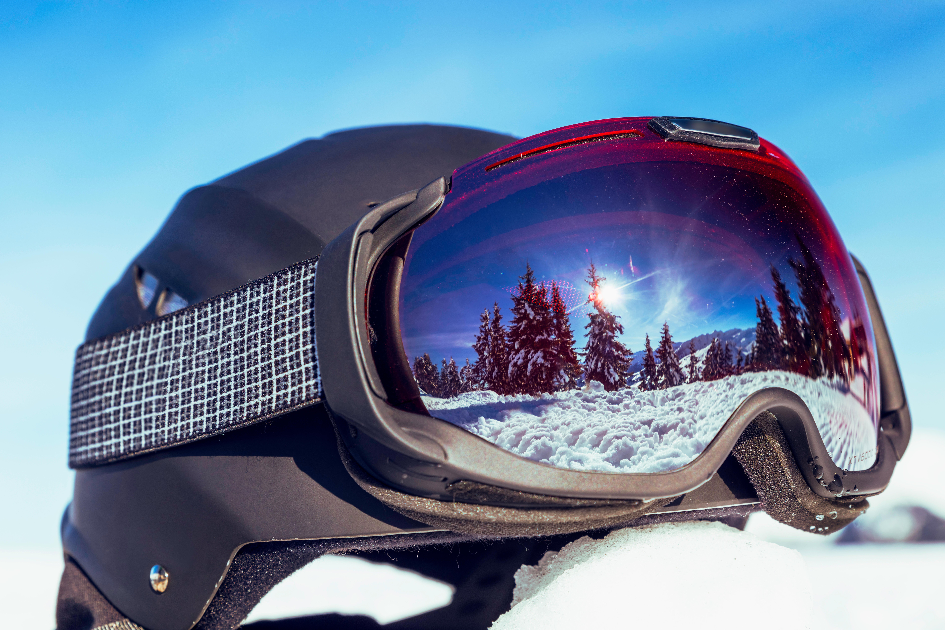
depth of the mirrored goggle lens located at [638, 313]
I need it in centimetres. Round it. around 27cm
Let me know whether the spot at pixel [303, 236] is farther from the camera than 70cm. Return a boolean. false
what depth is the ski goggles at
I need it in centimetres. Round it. around 27cm
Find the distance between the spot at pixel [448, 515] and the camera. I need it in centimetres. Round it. around 29cm
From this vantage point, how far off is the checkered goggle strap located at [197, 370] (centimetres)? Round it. around 33cm
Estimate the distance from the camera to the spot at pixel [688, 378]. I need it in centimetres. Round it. around 28cm
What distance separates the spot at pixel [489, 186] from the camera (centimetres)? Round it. around 30cm
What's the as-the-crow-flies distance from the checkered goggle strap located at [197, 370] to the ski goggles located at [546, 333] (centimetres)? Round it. around 14cm
